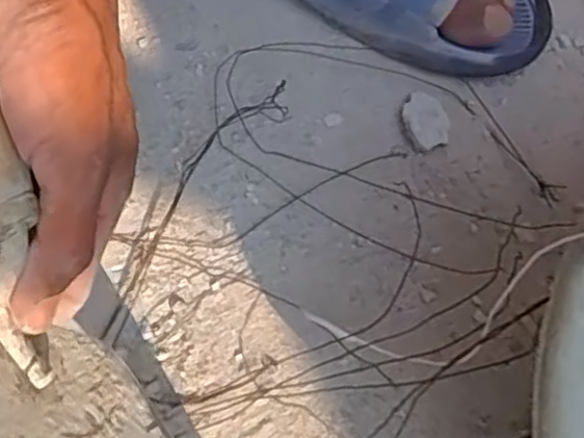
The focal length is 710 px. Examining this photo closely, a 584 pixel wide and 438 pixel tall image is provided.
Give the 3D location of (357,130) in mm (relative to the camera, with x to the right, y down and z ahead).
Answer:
(37, -52, 408)

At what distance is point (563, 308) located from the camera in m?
0.202

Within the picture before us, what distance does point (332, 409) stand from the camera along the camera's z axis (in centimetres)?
34.5

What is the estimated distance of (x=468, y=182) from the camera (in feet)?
1.297

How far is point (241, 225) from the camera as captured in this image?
0.381m

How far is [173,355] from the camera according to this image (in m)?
0.350

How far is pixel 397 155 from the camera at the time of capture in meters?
0.400

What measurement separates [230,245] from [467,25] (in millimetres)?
186

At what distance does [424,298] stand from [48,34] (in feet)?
0.751

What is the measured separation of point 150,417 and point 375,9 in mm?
250

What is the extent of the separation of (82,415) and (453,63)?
0.908ft

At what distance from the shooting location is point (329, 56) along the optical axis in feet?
1.380

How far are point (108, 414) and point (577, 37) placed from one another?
13.52 inches

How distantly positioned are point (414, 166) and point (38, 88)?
23.1cm

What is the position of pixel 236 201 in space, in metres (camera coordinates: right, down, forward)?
(-0.031, -0.011, 0.385)

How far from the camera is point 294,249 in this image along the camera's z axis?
1.233 ft

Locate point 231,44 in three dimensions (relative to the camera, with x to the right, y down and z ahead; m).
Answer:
(-0.038, -0.109, 0.428)

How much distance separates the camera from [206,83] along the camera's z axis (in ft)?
1.352
